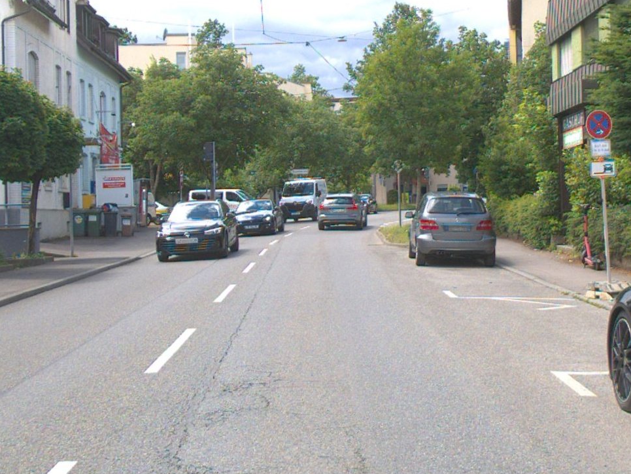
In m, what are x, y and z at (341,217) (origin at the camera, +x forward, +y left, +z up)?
(43.40, -1.04, 0.76)

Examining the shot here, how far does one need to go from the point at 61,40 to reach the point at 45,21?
2455 millimetres

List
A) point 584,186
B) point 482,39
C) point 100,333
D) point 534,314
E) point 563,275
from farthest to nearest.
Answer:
point 482,39
point 584,186
point 563,275
point 534,314
point 100,333

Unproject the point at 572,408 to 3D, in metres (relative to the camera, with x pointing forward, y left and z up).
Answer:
(7.38, -1.79, -1.14)

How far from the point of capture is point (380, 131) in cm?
3415

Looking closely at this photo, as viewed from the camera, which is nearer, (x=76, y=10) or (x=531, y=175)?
(x=531, y=175)

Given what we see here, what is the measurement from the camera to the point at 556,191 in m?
27.0

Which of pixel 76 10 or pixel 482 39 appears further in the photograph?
pixel 482 39

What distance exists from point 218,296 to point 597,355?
23.5 feet

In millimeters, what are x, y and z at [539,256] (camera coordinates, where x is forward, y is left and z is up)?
(24329, -5184, -420)

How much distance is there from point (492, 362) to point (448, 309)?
14.6 ft

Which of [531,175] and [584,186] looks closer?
[584,186]

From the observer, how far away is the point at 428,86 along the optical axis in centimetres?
3561

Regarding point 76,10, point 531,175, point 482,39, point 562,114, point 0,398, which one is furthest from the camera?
point 482,39

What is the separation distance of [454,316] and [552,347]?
2.69 m

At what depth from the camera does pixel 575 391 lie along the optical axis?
8.20m

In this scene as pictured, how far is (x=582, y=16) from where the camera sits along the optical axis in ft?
108

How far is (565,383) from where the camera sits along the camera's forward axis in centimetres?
838

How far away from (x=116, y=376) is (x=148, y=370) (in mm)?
393

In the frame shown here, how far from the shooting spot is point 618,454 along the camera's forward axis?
20.1 feet

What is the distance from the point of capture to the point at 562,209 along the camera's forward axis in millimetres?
27170

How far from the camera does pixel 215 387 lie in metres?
8.47

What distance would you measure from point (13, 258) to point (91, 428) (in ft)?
67.2
